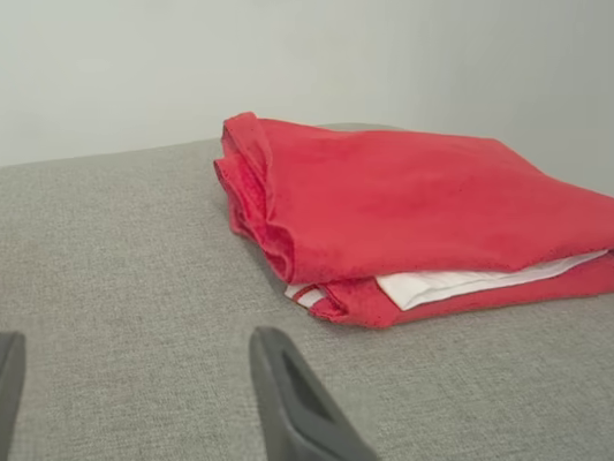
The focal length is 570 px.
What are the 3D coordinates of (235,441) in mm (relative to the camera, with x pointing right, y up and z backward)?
(-25, -79, -206)

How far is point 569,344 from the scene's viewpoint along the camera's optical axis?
27.8 centimetres

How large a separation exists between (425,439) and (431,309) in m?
0.07

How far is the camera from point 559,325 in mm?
288

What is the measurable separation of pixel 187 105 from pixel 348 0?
0.653 feet

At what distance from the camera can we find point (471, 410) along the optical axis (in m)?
0.23

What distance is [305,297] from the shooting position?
10.87 inches

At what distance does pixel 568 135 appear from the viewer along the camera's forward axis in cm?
85.6

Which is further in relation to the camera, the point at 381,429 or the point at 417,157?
the point at 417,157

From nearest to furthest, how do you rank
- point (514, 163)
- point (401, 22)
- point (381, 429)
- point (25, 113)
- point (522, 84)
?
point (381, 429)
point (514, 163)
point (25, 113)
point (401, 22)
point (522, 84)

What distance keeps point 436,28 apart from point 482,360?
544 millimetres

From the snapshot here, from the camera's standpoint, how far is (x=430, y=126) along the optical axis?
775mm

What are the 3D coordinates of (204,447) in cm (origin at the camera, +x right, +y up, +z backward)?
(-3.6, -8.1, -20.2)

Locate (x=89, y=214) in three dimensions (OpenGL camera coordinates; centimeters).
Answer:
(-13.7, 1.3, -35.1)

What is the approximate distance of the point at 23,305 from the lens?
258 millimetres

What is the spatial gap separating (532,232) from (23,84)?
50.5cm

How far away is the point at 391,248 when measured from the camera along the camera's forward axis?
286mm

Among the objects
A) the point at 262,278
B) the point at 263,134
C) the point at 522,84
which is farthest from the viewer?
the point at 522,84

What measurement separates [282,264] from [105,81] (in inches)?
16.78

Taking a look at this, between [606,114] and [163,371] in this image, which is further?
[606,114]

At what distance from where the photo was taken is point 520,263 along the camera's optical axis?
0.30 metres

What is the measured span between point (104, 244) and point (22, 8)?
1.208 ft

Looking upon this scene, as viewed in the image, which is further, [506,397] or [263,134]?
[263,134]
